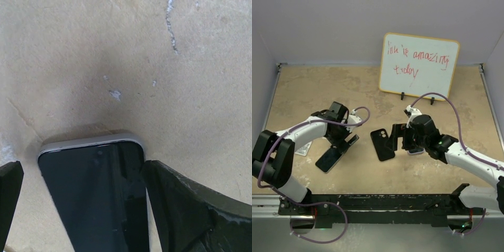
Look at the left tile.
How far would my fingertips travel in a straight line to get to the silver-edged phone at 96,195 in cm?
3.0 cm
